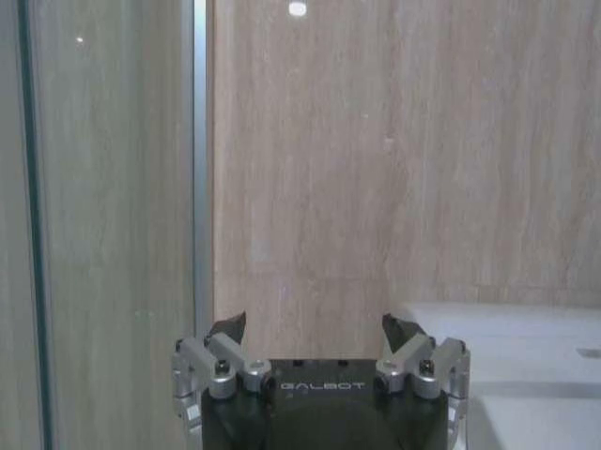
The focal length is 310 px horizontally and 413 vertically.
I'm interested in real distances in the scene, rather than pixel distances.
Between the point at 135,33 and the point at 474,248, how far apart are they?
77.2 centimetres

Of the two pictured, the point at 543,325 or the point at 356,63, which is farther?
the point at 356,63

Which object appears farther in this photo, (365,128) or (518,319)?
(365,128)

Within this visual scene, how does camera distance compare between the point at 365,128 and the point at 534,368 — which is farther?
the point at 365,128

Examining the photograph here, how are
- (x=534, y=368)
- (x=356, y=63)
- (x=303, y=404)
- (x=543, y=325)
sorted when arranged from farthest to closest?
1. (x=356, y=63)
2. (x=543, y=325)
3. (x=534, y=368)
4. (x=303, y=404)

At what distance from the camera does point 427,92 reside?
2.002 ft

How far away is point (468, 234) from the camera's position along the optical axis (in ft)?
2.103

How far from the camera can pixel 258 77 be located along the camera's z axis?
2.031ft

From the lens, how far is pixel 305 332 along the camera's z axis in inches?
25.54

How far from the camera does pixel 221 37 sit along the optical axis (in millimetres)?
615

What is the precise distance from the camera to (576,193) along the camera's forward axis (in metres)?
0.639

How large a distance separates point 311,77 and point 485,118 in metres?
0.361

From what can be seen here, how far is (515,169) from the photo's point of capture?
62.9cm

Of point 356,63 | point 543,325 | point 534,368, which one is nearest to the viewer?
point 534,368

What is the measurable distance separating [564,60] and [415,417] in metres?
0.760

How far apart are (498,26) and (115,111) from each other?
79.2 cm

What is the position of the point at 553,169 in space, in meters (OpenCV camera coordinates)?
(0.521, -0.094, 0.632)

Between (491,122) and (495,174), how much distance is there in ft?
0.266

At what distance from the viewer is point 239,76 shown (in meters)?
0.620

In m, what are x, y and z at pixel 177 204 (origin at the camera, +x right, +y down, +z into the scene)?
(-0.247, -0.036, 0.595)

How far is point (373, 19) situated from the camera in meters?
0.608

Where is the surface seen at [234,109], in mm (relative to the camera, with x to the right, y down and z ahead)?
(-143, -185, 624)

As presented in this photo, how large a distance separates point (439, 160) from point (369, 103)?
168mm
